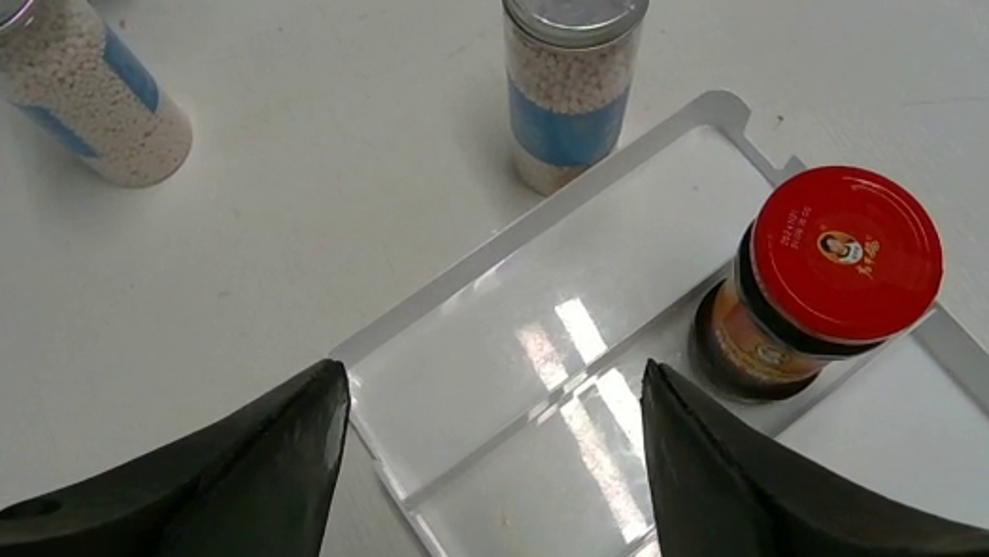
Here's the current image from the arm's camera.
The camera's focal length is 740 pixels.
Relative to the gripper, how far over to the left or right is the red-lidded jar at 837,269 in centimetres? 11.4 right
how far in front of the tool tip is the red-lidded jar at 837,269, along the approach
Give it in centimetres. 8.9
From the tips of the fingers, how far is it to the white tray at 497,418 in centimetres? 23.3
